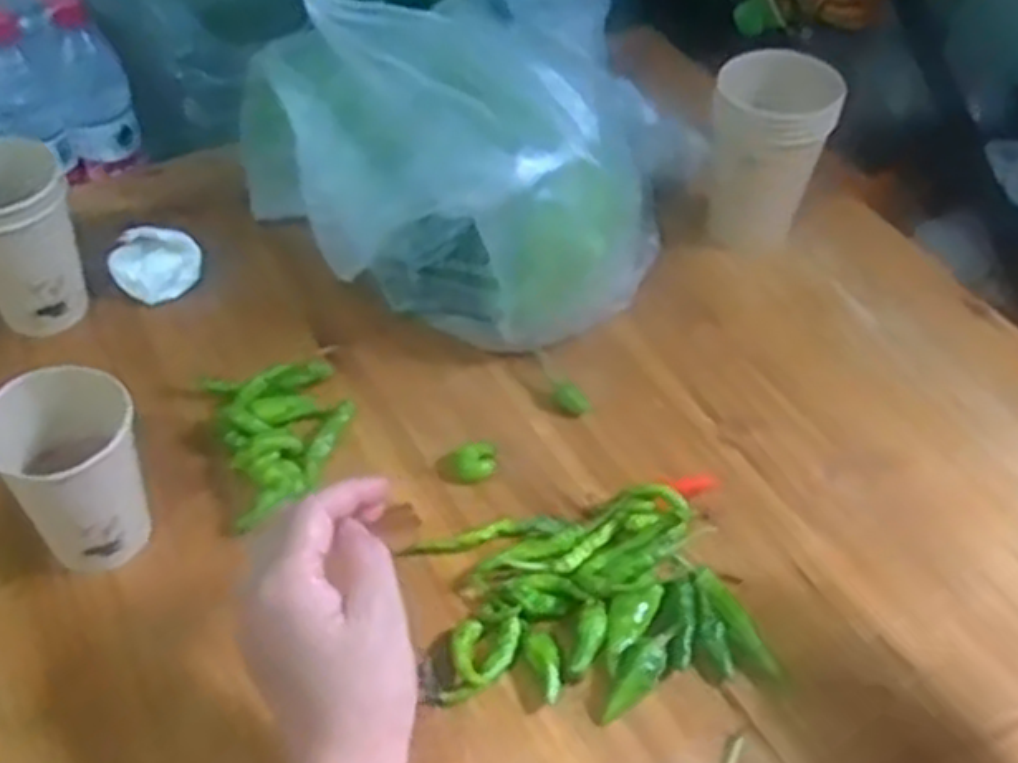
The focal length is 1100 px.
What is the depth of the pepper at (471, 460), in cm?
60.4
